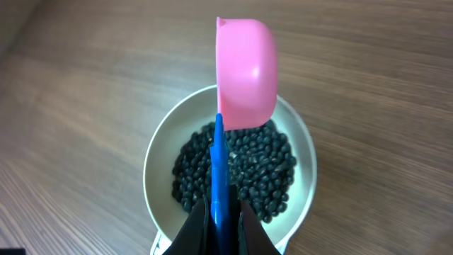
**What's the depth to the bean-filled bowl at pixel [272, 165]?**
0.24 m

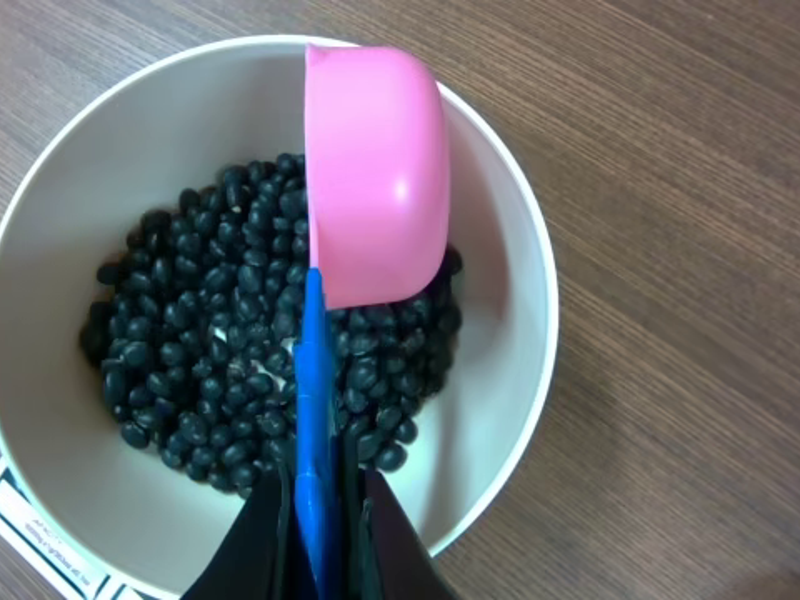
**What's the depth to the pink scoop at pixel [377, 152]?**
0.12 m

